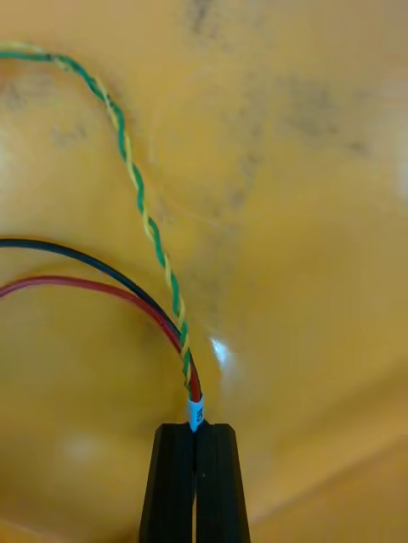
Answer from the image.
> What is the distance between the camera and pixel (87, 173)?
71 mm
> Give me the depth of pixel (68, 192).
73 mm
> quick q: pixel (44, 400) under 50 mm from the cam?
no
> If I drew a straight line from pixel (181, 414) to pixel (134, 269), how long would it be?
56 mm
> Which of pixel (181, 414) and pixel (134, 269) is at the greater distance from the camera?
pixel (181, 414)
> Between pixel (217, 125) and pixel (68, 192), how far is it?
35 mm
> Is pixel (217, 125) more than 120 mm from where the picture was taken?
no
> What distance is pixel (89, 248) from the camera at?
79 mm
